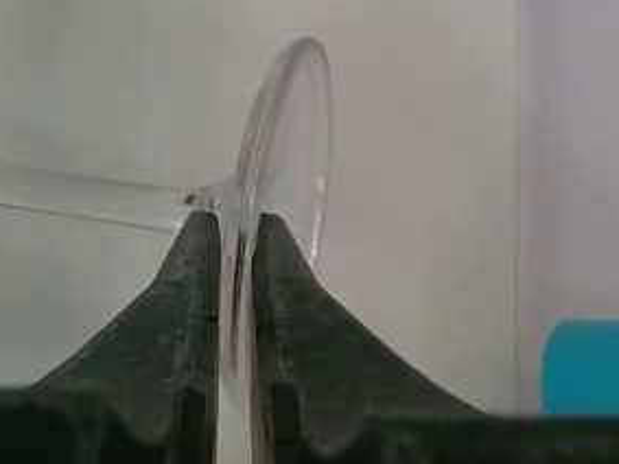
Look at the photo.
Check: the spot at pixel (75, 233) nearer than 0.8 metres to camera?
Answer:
Yes.
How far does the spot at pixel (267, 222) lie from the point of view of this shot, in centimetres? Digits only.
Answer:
13.7
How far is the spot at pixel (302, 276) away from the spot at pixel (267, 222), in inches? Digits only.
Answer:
1.0
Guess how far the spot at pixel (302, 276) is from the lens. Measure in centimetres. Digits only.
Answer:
11.3
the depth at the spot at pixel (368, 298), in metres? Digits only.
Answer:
0.636
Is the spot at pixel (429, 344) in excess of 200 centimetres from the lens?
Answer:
No.
